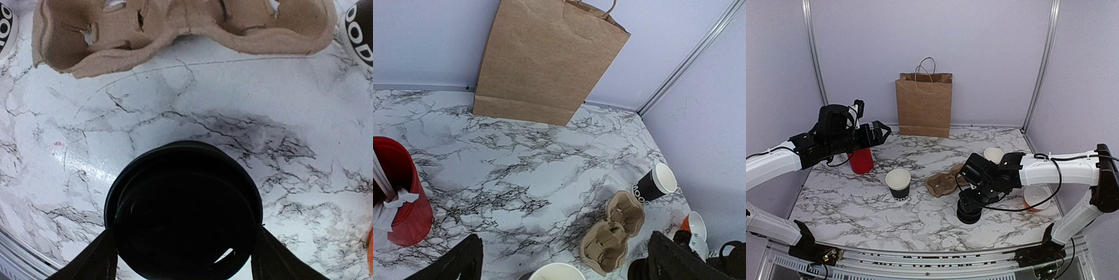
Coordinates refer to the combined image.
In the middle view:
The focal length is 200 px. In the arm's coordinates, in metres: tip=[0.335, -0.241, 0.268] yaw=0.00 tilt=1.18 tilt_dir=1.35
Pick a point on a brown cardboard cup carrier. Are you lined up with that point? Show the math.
Brown cardboard cup carrier: at (612, 236)
Spot straight below the gripper: (493, 266)
Error right in the image ≈ 0.225 m
Error up in the image ≈ 0.070 m
Image right, in the arm's axes = (cos(yaw), sin(yaw)) = (cos(0.00), sin(0.00)) = (1.000, 0.000)
Image up, in the arm's axes = (-sin(yaw), cos(yaw)) = (0.000, 1.000)
Move = error right × image right + error up × image up = 0.225 × (1.000, 0.000) + 0.070 × (0.000, 1.000) = (0.225, 0.070) m
New position = tip + move = (0.335, -0.241) + (0.225, 0.070) = (0.560, -0.171) m
Length of the move = √(0.225² + 0.070²) = 0.236 m
Lined up (within 0.02 m)? 0.236 ≥ 0.02, so no
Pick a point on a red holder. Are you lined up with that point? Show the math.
Red holder: at (418, 220)
Spot straight below the gripper: (493, 266)
Error right in the image ≈ -0.121 m
Error up in the image ≈ 0.032 m
Image right, in the arm's axes = (cos(yaw), sin(yaw)) = (cos(0.00), sin(0.00)) = (1.000, 0.000)
Image up, in the arm's axes = (-sin(yaw), cos(yaw)) = (0.000, 1.000)
Move = error right × image right + error up × image up = -0.121 × (1.000, 0.000) + 0.032 × (0.000, 1.000) = (-0.121, 0.032) m
New position = tip + move = (0.335, -0.241) + (-0.121, 0.032) = (0.214, -0.209) m
Length of the move = √((-0.121)² + 0.032²) = 0.125 m
Lined up (within 0.02 m)? 0.125 ≥ 0.02, so no
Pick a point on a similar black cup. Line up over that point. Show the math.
Similar black cup: at (652, 187)
Spot straight below the gripper: (493, 266)
Error right in the image ≈ 0.341 m
Error up in the image ≈ 0.188 m
Image right, in the arm's axes = (cos(yaw), sin(yaw)) = (cos(0.00), sin(0.00)) = (1.000, 0.000)
Image up, in the arm's axes = (-sin(yaw), cos(yaw)) = (0.000, 1.000)
Move = error right × image right + error up × image up = 0.341 × (1.000, 0.000) + 0.188 × (0.000, 1.000) = (0.341, 0.188) m
New position = tip + move = (0.335, -0.241) + (0.341, 0.188) = (0.676, -0.053) m
Length of the move = √(0.341² + 0.188²) = 0.389 m
Lined up before the move (within 0.02 m)? 0.389 ≥ 0.02, so no
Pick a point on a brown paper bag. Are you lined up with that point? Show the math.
Brown paper bag: at (545, 58)
Spot straight below the gripper: (493, 266)
Error right in the image ≈ -0.002 m
Error up in the image ≈ 0.336 m
Image right, in the arm's axes = (cos(yaw), sin(yaw)) = (cos(0.00), sin(0.00)) = (1.000, 0.000)
Image up, in the arm's axes = (-sin(yaw), cos(yaw)) = (0.000, 1.000)
Move = error right × image right + error up × image up = -0.002 × (1.000, 0.000) + 0.336 × (0.000, 1.000) = (-0.002, 0.336) m
New position = tip + move = (0.335, -0.241) + (-0.002, 0.336) = (0.333, 0.095) m
Length of the move = √((-0.002)² + 0.336²) = 0.336 m
Lined up (within 0.02 m)? 0.336 ≥ 0.02, so no
